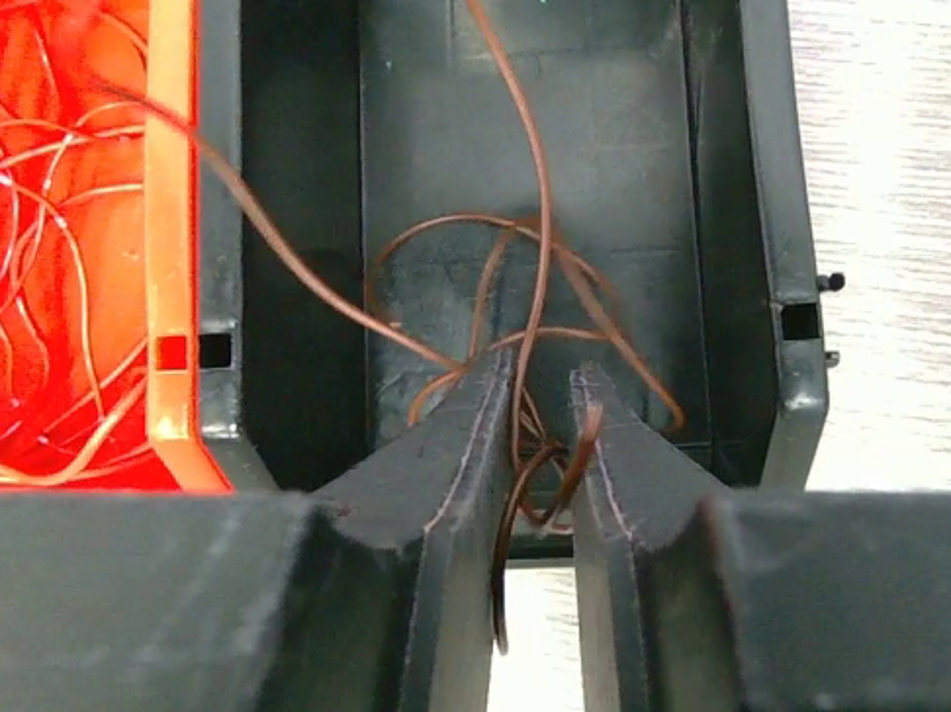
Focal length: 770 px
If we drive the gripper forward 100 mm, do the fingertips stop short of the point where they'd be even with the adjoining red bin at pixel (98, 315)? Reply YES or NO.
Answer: NO.
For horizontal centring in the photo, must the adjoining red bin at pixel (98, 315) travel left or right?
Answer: Right.
